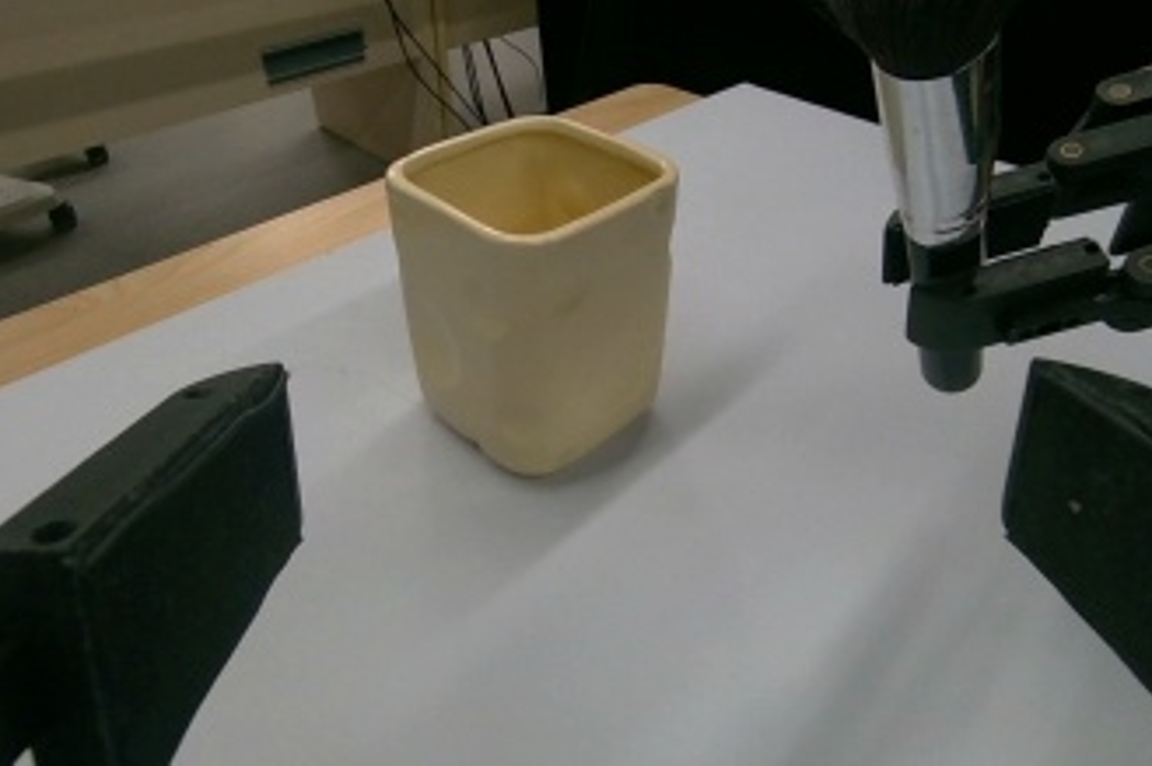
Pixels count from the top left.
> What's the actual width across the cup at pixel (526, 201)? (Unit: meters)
0.097 m
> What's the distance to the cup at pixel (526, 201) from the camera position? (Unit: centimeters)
31.4 cm
